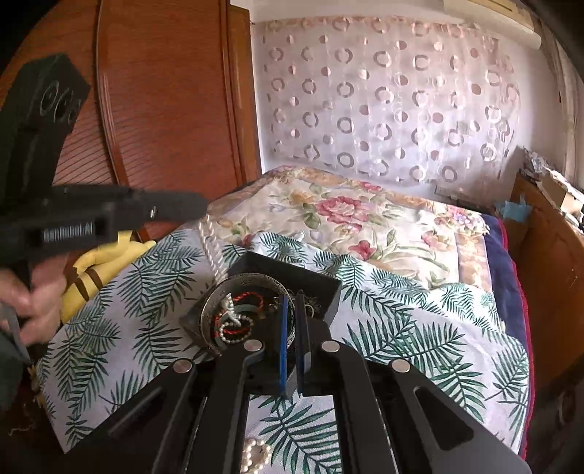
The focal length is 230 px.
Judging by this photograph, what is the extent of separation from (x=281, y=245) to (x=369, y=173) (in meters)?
1.443

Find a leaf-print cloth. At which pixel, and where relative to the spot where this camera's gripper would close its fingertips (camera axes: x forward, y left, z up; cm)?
[402, 328], offset (10.5, -13.3, -6.3)

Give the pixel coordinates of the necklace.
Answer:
(214, 252)

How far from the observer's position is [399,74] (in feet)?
3.925

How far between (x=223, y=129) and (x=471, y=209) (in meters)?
1.992

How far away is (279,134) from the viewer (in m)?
2.008

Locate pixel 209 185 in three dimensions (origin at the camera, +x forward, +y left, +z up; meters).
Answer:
(1.125, 0.437, 0.325)

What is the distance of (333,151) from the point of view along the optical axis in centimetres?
187.6

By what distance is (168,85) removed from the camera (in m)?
0.678

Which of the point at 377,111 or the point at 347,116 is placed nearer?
the point at 377,111

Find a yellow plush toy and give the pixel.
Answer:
(95,266)

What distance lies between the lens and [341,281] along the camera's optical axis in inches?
9.06

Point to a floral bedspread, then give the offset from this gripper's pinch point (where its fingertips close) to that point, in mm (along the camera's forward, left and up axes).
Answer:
(347, 219), offset (823, -245, 153)

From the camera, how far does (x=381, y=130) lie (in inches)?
61.35

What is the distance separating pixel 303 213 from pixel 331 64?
4.714 ft

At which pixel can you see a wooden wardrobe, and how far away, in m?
[153, 109], 0.678 m

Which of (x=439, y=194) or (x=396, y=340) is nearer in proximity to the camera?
(x=396, y=340)

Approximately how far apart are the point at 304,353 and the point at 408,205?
117.9 cm

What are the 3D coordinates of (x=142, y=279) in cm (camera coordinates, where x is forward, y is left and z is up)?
(33.0, 26.0, -5.8)

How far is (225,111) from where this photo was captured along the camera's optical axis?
1.031 m

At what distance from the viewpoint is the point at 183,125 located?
84.8 cm

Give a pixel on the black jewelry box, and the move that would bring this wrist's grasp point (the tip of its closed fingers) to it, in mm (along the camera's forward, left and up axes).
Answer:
(321,288), offset (119, -34, -11)

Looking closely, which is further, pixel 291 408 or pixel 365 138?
pixel 365 138
